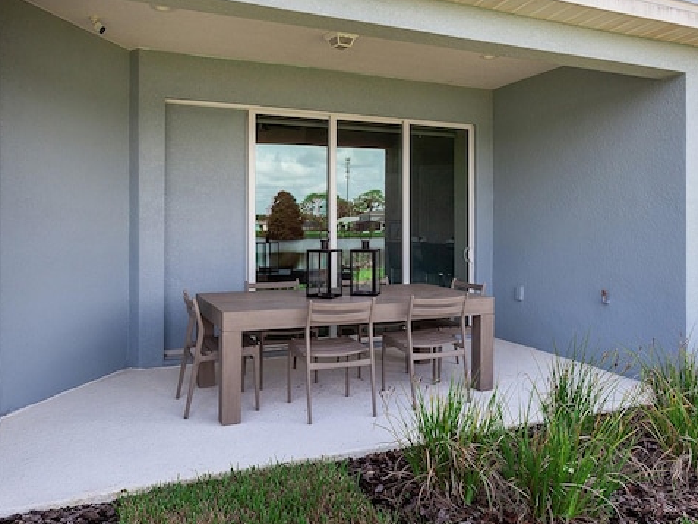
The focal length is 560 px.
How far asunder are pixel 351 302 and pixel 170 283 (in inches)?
84.2

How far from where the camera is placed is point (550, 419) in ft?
9.21

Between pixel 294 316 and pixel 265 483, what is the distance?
1357 millimetres

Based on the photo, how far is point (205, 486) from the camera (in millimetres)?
2890

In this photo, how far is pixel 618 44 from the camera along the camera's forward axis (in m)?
4.30

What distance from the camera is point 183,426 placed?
385 centimetres

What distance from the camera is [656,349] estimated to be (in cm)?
509

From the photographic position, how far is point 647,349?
5208 millimetres

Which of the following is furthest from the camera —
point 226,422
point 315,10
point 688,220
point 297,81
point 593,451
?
point 297,81

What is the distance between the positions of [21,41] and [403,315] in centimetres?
354

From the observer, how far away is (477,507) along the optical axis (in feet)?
8.89

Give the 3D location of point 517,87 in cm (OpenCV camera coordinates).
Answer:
(199, -208, 652)

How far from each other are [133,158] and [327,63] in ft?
7.22

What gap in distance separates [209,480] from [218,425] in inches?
36.7

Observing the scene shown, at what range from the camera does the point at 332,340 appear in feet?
15.0

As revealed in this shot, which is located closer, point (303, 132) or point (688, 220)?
point (688, 220)

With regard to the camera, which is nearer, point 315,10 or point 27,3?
point 315,10

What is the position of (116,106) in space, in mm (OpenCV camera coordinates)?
(-2182, -1463, 5114)

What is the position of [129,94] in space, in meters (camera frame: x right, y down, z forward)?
(-2.12, -1.62, 5.27)

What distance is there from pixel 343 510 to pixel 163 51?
4.51 metres

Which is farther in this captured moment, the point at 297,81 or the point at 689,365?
the point at 297,81

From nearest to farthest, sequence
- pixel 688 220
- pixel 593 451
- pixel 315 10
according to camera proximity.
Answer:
pixel 593 451
pixel 315 10
pixel 688 220

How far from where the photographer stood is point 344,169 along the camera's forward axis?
6294mm
